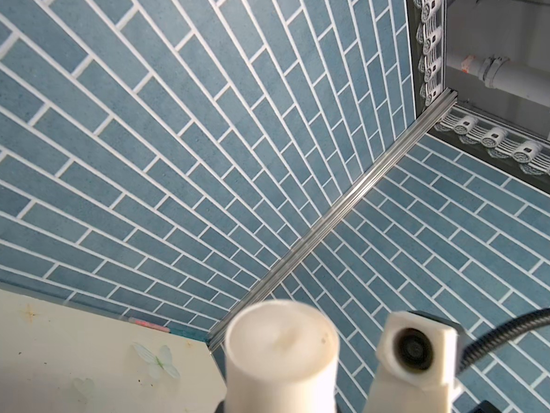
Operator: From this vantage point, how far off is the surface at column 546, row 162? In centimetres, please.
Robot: around 72.8 centimetres
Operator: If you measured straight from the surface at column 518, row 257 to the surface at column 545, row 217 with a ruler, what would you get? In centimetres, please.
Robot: around 10.3 centimetres
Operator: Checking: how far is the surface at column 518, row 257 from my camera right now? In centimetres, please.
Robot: around 66.4 centimetres
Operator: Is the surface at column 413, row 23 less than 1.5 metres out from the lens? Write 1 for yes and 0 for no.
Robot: 1
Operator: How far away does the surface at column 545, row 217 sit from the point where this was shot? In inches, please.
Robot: around 26.6 inches
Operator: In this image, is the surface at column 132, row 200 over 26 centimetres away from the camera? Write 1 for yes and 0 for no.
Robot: 1
